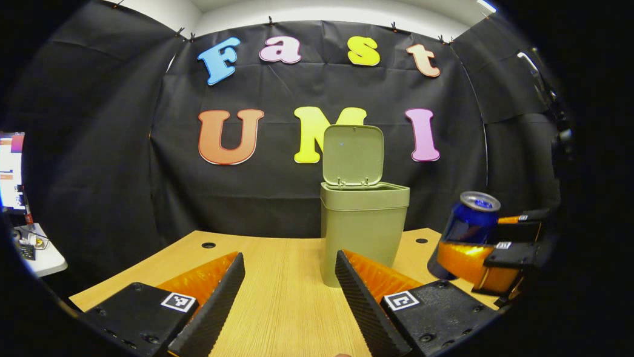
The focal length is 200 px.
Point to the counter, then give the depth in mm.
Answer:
(283,309), 298 mm

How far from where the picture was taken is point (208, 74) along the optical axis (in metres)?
0.708

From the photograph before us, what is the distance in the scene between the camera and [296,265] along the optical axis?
50.1 centimetres

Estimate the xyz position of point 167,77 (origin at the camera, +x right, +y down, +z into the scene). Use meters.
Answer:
(-0.754, -0.607, 0.647)

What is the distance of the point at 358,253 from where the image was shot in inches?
14.43

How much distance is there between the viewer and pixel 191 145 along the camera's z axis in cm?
69.2

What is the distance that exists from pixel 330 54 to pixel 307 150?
61.1 centimetres

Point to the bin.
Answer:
[363,224]

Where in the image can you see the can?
[468, 221]

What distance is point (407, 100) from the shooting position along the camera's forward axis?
848 millimetres

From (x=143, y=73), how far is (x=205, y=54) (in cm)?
35.6

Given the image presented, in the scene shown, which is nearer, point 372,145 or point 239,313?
point 239,313

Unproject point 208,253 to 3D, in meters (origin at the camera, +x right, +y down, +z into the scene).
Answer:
(-0.332, 0.273, 0.496)

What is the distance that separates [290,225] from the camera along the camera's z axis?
772 mm

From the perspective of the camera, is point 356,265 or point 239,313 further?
point 239,313

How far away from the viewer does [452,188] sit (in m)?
0.799

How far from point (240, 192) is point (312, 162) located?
327 mm

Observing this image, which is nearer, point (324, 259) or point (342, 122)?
point (324, 259)

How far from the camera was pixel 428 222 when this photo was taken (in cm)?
81.8

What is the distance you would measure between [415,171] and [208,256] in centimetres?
92.6
